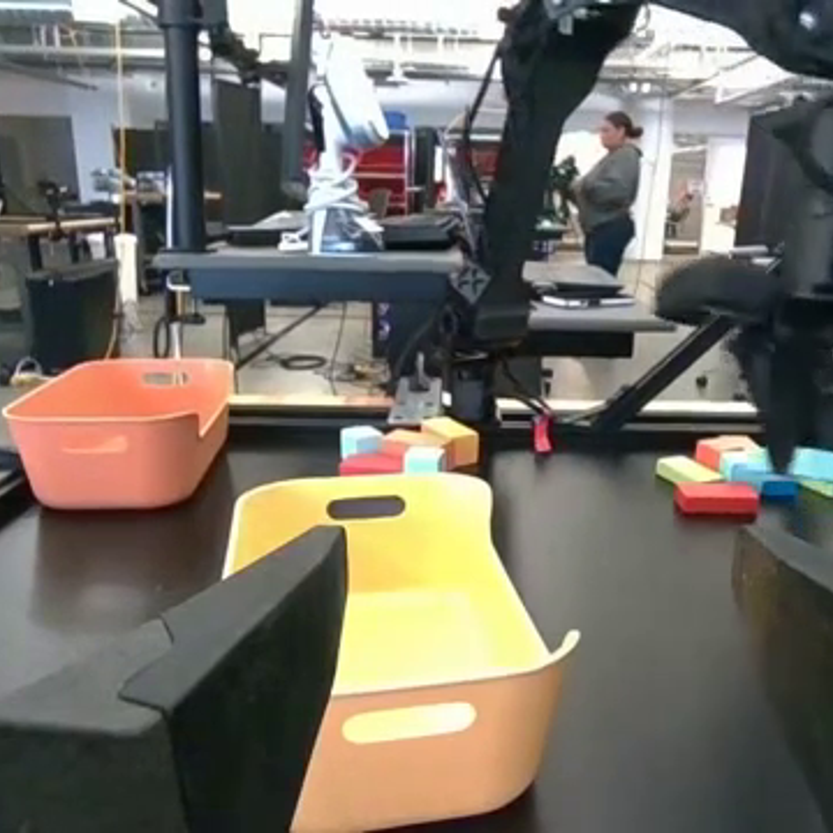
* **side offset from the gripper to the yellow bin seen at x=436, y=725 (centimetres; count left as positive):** 2.6
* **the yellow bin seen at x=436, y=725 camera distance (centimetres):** 28.1
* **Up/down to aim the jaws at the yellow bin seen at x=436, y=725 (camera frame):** down
